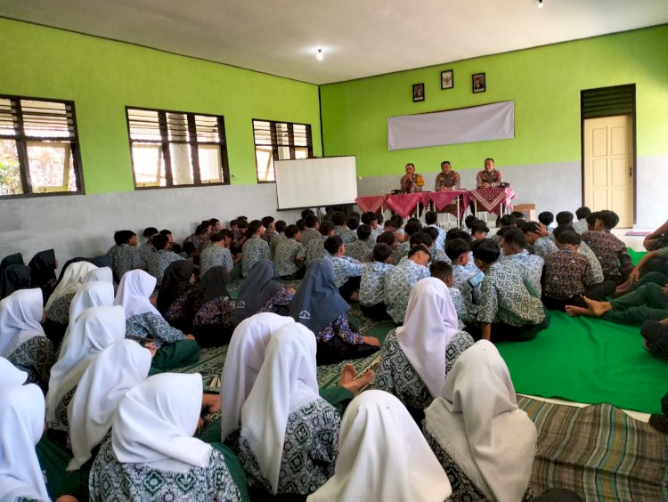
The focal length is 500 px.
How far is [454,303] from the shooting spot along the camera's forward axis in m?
3.22

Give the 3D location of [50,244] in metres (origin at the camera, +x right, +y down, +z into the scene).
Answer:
(-3.55, -0.08, 6.24)

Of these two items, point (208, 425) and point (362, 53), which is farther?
point (362, 53)

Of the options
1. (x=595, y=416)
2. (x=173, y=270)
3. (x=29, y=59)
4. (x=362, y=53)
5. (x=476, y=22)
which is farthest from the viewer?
(x=362, y=53)

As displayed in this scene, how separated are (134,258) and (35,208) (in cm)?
133

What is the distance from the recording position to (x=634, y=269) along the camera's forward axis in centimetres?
411

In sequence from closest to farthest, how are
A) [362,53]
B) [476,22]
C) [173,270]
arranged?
[173,270] < [476,22] < [362,53]

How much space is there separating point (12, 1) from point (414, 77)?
689 cm

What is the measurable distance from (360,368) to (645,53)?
795 cm

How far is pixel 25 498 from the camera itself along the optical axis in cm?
138

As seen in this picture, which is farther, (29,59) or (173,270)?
(29,59)

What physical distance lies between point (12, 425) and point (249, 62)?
8.20m

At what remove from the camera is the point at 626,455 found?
199 centimetres

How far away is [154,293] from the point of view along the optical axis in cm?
575

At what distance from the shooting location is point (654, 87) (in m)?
8.09

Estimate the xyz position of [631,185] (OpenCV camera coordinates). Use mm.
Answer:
(5096, -1123, 8562)

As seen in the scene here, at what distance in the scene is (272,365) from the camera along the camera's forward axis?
1676mm

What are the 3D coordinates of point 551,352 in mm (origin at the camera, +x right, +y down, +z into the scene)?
(1394, 653, 3195)

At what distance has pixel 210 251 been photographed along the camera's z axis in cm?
543

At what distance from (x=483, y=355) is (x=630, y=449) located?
1.07 meters

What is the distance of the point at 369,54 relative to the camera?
8.70m

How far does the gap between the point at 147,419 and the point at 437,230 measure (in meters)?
4.09
